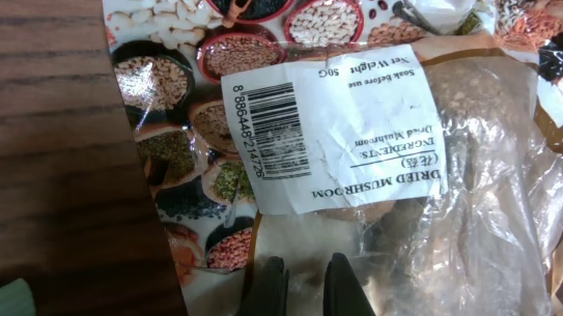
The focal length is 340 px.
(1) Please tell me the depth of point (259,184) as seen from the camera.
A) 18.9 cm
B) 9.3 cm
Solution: B
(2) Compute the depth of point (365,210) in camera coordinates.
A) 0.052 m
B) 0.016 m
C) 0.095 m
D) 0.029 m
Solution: C
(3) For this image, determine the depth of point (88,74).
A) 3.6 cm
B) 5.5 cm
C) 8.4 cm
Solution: C
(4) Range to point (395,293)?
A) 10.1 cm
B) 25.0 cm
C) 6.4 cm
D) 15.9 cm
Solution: A
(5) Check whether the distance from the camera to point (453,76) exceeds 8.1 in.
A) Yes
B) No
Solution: B
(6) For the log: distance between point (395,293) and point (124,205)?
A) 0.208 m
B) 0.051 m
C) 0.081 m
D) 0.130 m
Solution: C
